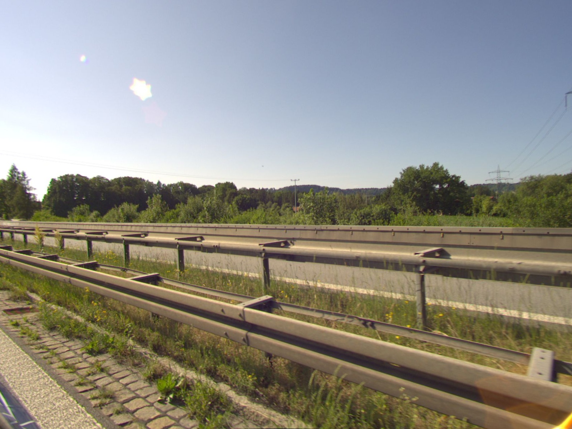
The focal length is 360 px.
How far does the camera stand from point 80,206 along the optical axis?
51.2 metres

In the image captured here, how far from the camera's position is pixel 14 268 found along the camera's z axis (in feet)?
28.5

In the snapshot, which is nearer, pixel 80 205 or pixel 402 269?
pixel 402 269

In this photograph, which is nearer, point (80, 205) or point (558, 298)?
point (558, 298)

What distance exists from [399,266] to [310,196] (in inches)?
706

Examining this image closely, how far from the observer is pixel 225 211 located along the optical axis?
28.5 m

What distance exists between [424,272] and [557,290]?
3.46ft

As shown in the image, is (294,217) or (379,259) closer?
(379,259)

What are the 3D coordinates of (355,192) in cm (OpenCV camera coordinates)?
(398, -124, 2047)

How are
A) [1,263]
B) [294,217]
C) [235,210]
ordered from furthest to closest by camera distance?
[235,210], [294,217], [1,263]

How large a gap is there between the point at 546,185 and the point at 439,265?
310ft

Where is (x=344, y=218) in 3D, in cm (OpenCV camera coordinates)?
(321, 23, 1970)

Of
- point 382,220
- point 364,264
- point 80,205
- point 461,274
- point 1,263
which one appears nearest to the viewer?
point 461,274

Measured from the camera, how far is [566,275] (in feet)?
8.36

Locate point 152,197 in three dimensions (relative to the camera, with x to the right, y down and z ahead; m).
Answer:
(-13.43, -1.62, 35.71)

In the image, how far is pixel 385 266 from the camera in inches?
152

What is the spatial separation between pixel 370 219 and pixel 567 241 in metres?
10.5

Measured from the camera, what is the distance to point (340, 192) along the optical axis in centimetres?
2076

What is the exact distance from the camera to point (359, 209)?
20.1 metres

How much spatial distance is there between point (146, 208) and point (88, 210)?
20.8 metres

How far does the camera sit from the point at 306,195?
69.5ft

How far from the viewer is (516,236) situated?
9242 mm

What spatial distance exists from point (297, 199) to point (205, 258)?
12695mm
